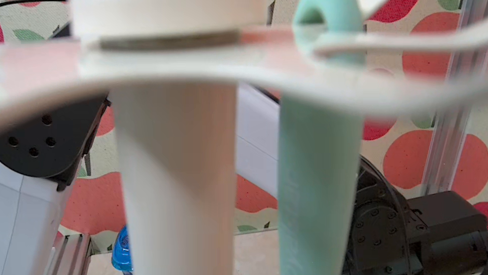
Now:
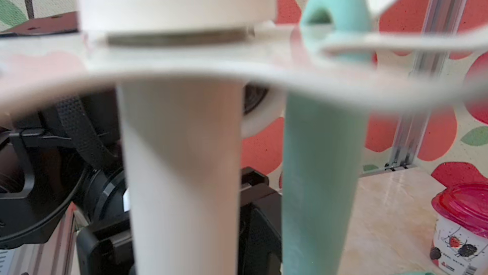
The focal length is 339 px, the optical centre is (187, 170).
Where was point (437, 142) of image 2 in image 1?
[470, 180]
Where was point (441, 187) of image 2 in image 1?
hidden
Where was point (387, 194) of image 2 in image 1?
hidden
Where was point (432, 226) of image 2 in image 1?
hidden
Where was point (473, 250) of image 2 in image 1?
out of view
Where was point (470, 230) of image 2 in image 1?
out of view
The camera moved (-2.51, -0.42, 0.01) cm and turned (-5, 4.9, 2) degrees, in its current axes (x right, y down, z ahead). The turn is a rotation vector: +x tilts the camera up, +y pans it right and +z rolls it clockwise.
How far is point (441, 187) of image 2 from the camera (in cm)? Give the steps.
In image 1: hidden, so can't triangulate
Depth by eye ~ 64.9 cm
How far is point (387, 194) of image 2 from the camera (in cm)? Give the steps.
In image 1: hidden, so can't triangulate
Depth by eye ~ 64.8 cm
